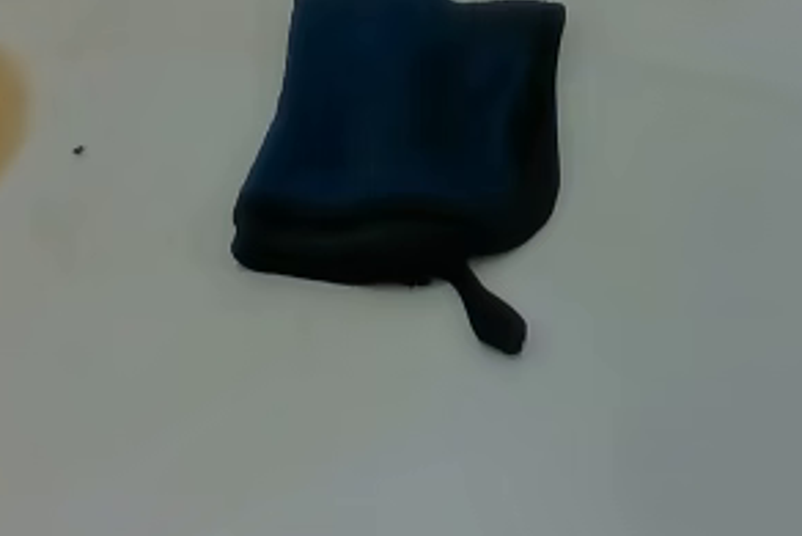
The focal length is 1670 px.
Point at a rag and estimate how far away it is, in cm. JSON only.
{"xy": [407, 133], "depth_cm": 56.6}
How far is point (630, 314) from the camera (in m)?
0.536
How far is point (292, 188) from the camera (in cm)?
56.1
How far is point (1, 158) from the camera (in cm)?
59.7
